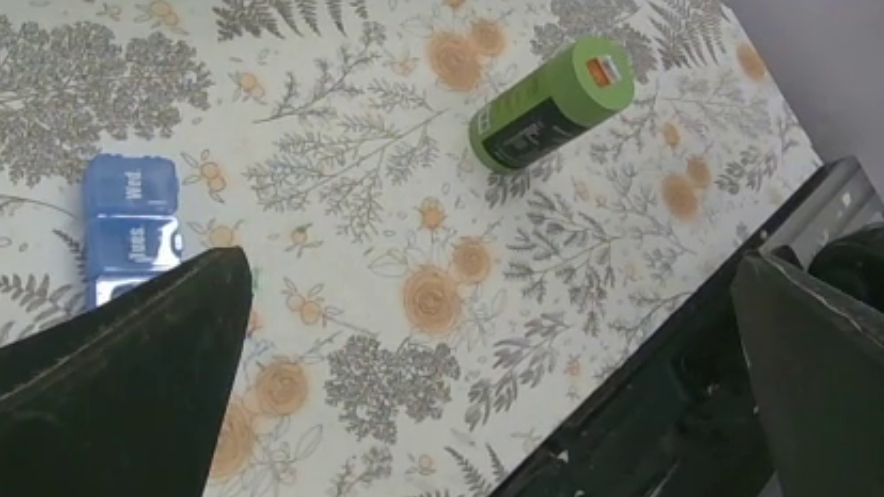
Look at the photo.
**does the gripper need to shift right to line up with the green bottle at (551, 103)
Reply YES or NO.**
YES

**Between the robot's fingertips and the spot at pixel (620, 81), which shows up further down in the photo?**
the robot's fingertips

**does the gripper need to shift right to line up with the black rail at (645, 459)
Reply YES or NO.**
YES

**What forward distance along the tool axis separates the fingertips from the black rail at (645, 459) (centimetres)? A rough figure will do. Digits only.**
12

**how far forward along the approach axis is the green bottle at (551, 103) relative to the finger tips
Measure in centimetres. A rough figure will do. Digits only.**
26

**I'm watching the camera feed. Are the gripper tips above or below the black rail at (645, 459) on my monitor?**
above

